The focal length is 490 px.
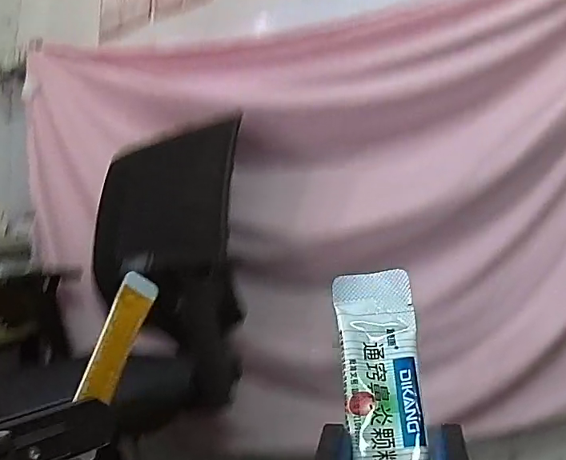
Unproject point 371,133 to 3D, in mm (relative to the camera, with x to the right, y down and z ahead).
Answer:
(178, -205, 1006)

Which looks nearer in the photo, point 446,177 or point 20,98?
point 446,177

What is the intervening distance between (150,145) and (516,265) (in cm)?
85.8

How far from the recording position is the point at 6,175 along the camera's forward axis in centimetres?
143.9

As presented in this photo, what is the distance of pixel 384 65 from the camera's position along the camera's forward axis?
98.1 centimetres

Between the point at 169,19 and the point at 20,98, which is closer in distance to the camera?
the point at 169,19

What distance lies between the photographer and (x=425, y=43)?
95.3cm

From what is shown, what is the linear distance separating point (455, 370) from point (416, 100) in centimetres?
56.4

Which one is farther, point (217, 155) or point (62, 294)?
point (62, 294)

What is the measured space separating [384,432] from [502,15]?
1026mm

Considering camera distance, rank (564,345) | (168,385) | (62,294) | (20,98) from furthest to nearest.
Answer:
(20,98) > (62,294) > (564,345) > (168,385)

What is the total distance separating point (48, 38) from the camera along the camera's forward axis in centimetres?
141.3

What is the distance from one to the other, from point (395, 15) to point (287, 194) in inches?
18.01

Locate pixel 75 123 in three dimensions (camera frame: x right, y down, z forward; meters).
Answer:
(-0.568, -0.302, 1.234)

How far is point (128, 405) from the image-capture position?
26.24 inches

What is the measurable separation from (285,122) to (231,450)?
75.6 centimetres

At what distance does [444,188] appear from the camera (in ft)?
3.063

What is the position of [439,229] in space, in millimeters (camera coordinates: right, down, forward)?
(309, -6, 942)

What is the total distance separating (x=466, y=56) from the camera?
3.039ft

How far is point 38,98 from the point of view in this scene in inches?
49.16

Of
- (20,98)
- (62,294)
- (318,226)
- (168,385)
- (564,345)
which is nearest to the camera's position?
(168,385)

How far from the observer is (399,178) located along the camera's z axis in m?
0.980

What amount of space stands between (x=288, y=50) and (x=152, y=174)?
15.86 inches
